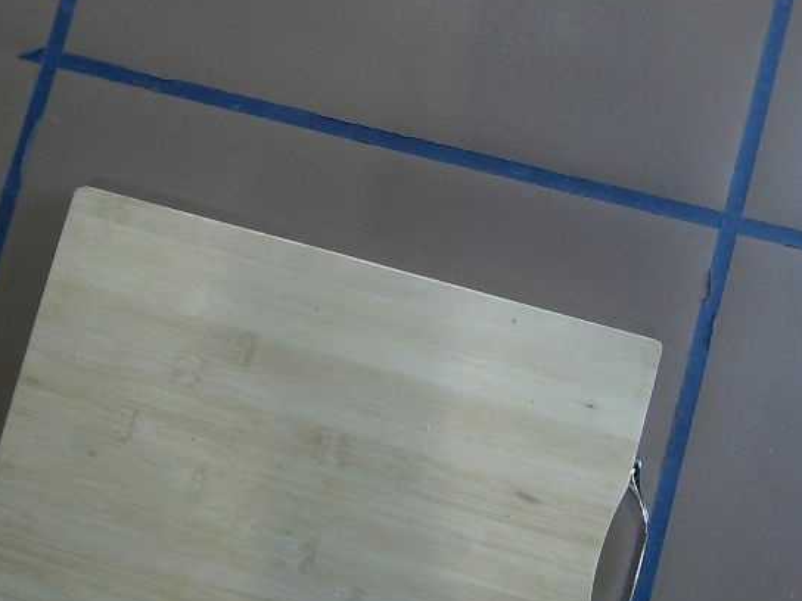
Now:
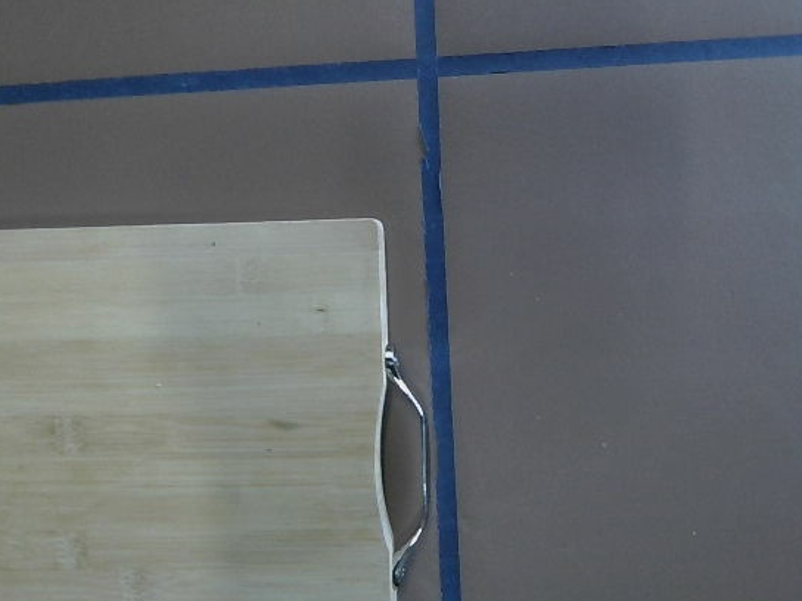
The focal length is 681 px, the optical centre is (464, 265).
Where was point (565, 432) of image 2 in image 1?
[763, 574]
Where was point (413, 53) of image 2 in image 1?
[722, 207]
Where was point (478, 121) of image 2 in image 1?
[762, 282]
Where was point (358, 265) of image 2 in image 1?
[632, 377]
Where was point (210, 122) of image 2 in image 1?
[531, 212]
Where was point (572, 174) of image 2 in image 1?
out of view
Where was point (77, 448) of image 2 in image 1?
[336, 463]
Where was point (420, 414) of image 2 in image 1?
[644, 521]
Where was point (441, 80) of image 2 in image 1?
[740, 237]
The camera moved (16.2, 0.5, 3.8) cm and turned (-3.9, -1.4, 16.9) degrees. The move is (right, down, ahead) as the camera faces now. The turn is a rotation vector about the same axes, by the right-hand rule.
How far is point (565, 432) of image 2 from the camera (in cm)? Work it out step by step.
In image 1: (763, 574)
Lens distortion: small
Corrected for the turn = (763, 574) rotated by (3.9, 1.4, -16.9) degrees = (845, 423)
Shift in x = 845 − 565 = 280 px
Pixels from centre = 845 − 464 = 381 px
Depth = (focal length × move right − pixels from centre × move ahead) / shift = (681 × 16.2 − 381 × 3.8) / 280 = (11032.2 − 1447.8) / 280 = 9584.4 / 280 = 34.2 cm
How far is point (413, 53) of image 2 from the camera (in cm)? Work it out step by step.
In image 1: (722, 207)
Lens distortion: small
Corrected for the turn = (722, 207) rotated by (3.9, 1.4, -16.9) degrees = (709, 83)
Shift in x = 709 − 413 = 296 px
Pixels from centre = 709 − 464 = 245 px
Depth = (focal length × move right − pixels from centre × move ahead) / shift = (681 × 16.2 − 245 × 3.8) / 296 = (11032.2 − 931) / 296 = 10101.2 / 296 = 34.1 cm
